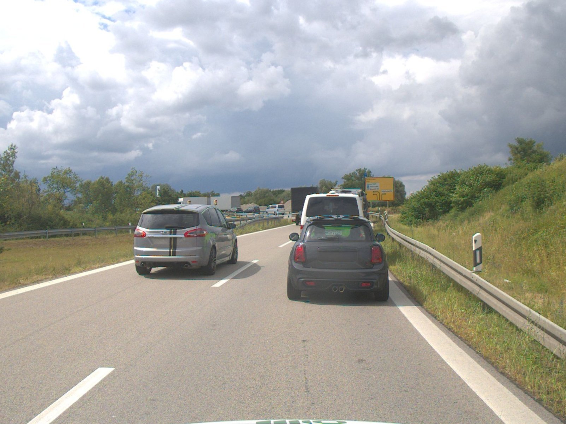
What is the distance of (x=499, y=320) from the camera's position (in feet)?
24.3

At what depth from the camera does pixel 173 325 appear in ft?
24.7

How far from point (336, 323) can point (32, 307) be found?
4846mm

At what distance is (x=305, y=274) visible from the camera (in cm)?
940

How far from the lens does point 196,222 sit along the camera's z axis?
12419 millimetres

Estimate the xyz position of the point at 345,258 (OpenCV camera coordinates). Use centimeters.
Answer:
(103, 74, 947)

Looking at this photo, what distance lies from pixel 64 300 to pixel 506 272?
941cm

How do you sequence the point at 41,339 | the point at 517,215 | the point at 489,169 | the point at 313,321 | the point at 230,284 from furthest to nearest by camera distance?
the point at 489,169 → the point at 517,215 → the point at 230,284 → the point at 313,321 → the point at 41,339

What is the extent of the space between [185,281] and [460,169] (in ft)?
170

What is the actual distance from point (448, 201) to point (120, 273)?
46617 millimetres

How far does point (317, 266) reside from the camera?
9.47 metres

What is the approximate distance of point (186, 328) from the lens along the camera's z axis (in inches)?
289

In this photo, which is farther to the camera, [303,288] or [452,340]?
[303,288]

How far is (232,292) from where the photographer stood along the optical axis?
1066 cm

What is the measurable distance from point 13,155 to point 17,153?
64 centimetres

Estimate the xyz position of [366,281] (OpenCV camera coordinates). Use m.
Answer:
(1.35, 1.08, 9.29)

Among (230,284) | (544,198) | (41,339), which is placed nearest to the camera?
(41,339)

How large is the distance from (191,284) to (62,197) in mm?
63548

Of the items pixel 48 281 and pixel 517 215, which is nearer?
pixel 48 281

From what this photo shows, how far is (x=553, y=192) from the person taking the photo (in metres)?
23.9

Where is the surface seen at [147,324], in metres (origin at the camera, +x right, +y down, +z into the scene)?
(-1.80, 1.43, 7.55)

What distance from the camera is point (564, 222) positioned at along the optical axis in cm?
1945

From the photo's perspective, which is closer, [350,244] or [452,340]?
[452,340]
